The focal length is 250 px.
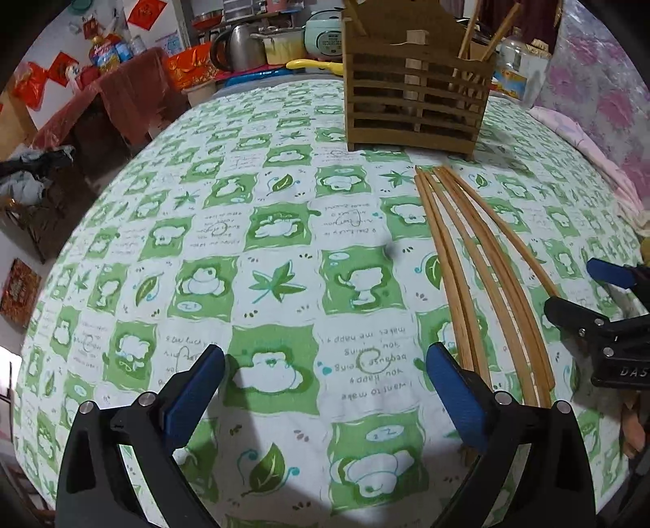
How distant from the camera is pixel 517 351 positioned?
4.16 inches

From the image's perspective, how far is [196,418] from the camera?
0.244 feet

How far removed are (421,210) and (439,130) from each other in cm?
11.5

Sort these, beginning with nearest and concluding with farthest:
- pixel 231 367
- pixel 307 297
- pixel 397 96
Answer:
pixel 231 367, pixel 307 297, pixel 397 96

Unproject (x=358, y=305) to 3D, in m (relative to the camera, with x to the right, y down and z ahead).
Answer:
(0.017, 0.015, 0.128)

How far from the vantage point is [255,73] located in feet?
2.15

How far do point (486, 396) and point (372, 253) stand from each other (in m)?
0.10

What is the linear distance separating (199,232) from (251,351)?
0.10 metres

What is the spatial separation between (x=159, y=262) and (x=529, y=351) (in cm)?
24.6

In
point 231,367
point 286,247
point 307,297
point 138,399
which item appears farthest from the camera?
point 286,247

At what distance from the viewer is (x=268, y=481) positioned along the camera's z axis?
78 mm

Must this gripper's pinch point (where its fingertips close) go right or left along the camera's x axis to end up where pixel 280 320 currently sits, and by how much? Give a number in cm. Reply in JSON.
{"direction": "left", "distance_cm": 2.3}

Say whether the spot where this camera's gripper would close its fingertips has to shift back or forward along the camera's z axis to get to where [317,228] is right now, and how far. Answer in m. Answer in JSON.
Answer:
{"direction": "forward", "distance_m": 0.030}

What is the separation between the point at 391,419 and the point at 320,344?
4.9 cm

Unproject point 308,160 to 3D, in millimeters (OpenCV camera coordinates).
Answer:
(-16, -107, 212)

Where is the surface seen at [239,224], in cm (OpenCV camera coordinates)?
(-6.1, -3.7, 16.5)

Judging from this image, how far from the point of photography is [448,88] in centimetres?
16.3

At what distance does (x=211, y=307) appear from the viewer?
128 millimetres

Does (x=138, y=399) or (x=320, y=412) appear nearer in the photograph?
(x=138, y=399)

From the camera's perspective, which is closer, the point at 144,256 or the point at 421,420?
the point at 421,420

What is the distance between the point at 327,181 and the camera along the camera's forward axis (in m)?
0.19

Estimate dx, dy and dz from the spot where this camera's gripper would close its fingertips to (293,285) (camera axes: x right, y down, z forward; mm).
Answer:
(-18, -30, 5)

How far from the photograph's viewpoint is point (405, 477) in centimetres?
7.7

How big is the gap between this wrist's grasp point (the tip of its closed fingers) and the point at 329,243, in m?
0.06

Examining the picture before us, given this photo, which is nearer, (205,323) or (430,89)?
(205,323)

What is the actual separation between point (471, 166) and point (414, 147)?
0.06 metres

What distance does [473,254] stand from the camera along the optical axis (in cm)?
14.5
